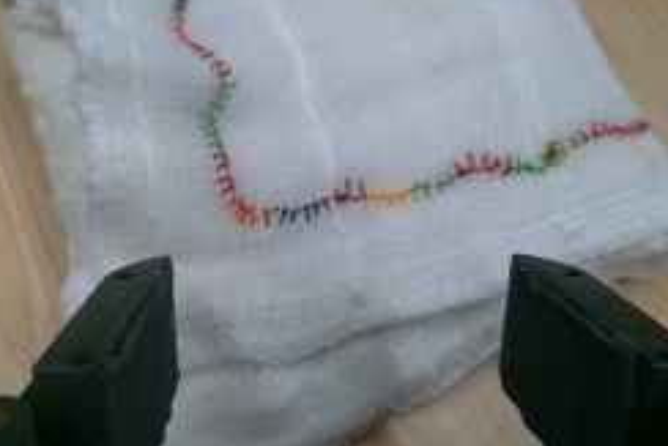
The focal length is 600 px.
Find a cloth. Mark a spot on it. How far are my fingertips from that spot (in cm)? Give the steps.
Where the fingertips would meet: at (336, 288), depth ≈ 11.2 cm
Cloth: at (340, 121), depth ≈ 13.3 cm
Forward = object depth - fingertip depth = 13.3 - 11.2 = 2.1 cm
Right of the fingertips ≈ 0.3 cm
Down from the fingertips ≈ -3.6 cm
Distance = √(forward² + right² + down²) = √(2.1² + 0.3² + (-3.6)²) = 4.2 cm
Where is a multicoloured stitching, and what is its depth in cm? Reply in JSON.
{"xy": [480, 165], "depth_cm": 13.3}
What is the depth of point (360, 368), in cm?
12.5
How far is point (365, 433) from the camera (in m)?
0.129
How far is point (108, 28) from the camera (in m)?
0.117
